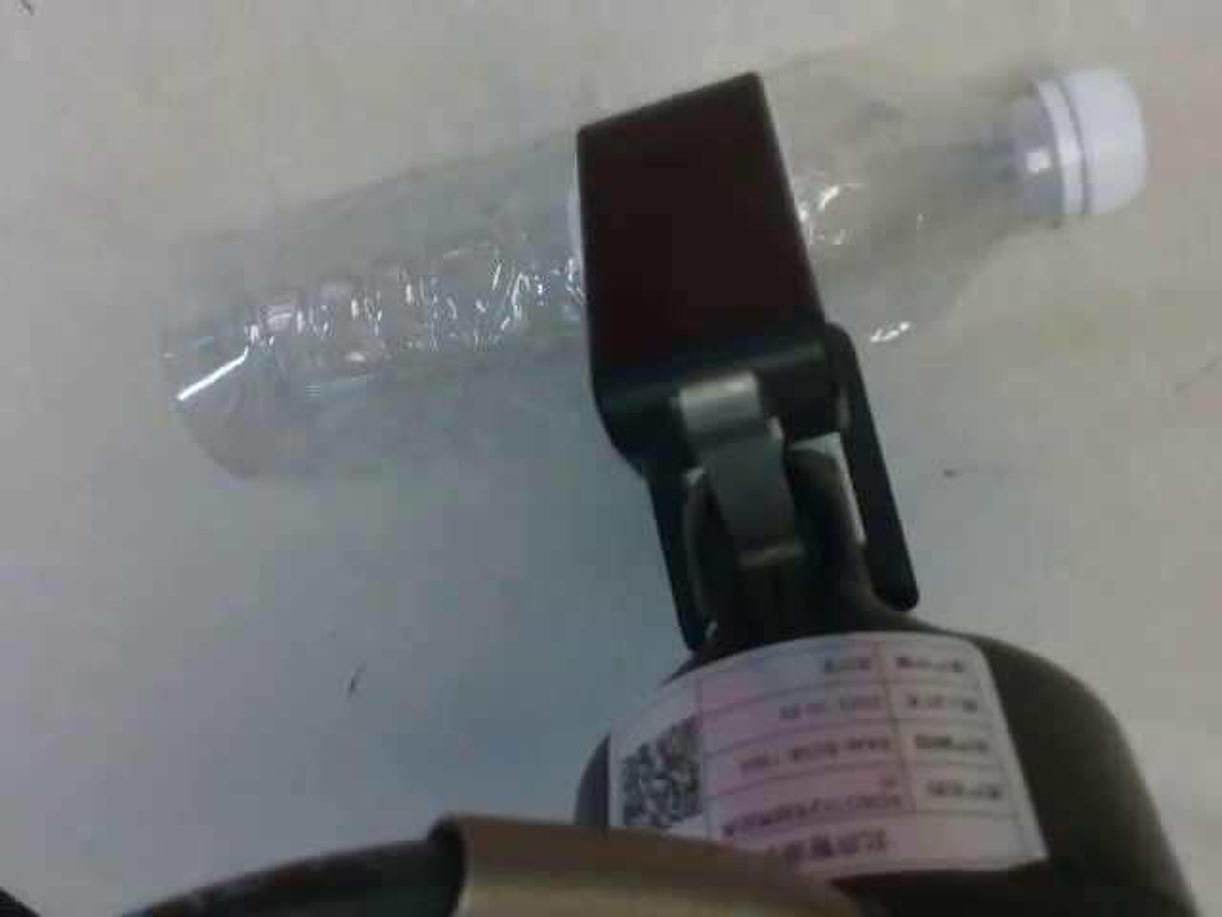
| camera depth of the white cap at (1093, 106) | 0.246 m |
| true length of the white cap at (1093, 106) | 0.030 m |
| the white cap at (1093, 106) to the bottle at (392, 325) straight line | 0.158 m |
